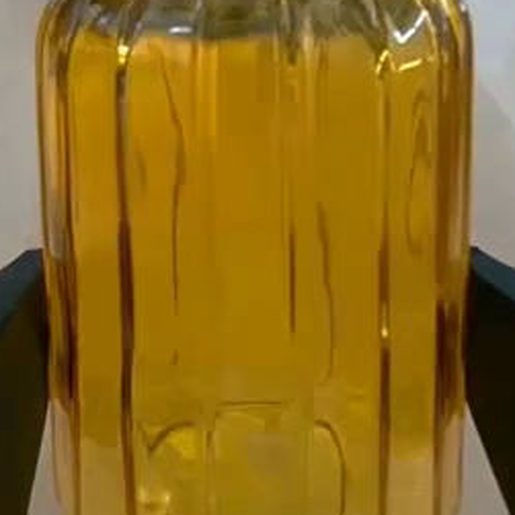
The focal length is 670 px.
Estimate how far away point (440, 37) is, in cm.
8.0
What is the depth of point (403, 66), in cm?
7.8
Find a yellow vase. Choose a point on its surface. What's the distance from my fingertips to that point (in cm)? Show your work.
Where the fingertips would meet: pixel (251, 292), depth ~ 10.9 cm
Yellow vase: pixel (253, 44), depth ~ 7.6 cm
Forward = object depth - fingertip depth = 7.6 - 10.9 = -3.3 cm
Right of the fingertips ~ -0.3 cm
Down from the fingertips ~ -3.4 cm
Distance = sqrt(forward**2 + right**2 + down**2) = sqrt((-3.3)**2 + (-0.3)**2 + (-3.4)**2) = 4.7 cm
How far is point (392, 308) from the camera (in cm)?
8.2
